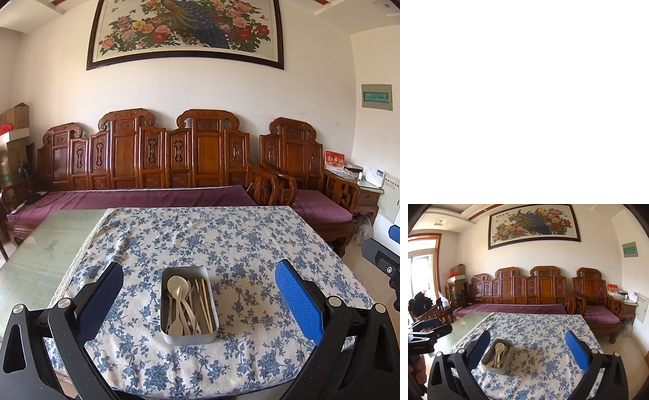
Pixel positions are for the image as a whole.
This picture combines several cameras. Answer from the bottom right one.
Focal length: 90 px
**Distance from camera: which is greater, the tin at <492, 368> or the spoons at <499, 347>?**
The spoons

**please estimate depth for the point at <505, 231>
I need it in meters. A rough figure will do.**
1.4 meters

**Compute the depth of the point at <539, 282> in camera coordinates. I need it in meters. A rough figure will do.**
1.5 meters

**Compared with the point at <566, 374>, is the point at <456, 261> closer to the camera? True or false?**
False

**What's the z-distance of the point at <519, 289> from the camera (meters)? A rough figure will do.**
1.6 meters

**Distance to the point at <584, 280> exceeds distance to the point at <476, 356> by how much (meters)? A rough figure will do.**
1.2 meters

